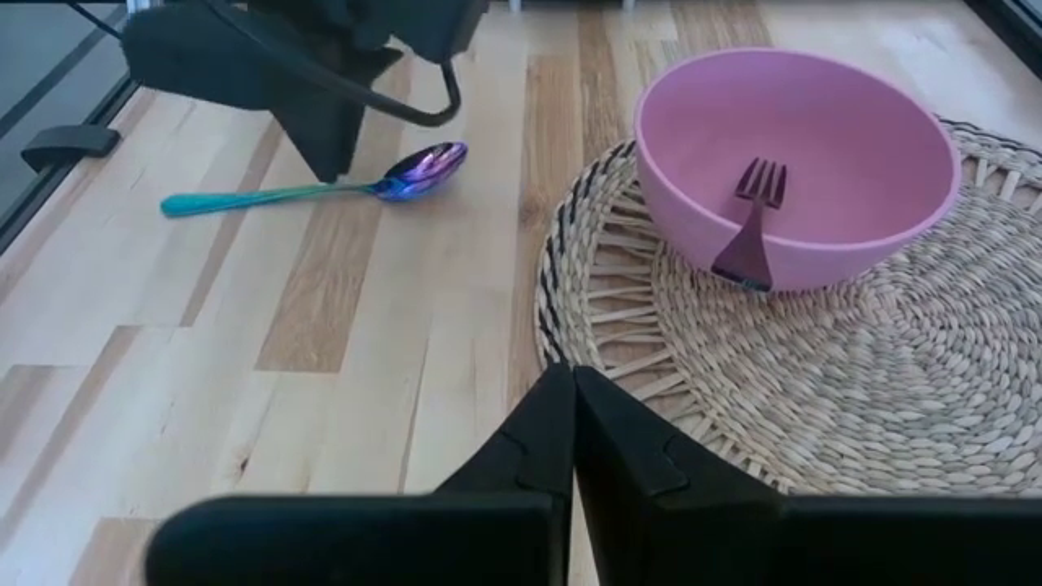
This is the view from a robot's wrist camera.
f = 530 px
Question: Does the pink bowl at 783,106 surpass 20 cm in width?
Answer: no

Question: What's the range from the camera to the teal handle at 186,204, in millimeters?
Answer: approx. 351 mm

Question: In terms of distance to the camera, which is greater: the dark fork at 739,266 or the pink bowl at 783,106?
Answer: the pink bowl

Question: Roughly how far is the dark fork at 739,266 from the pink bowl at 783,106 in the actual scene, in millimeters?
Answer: approx. 134 mm

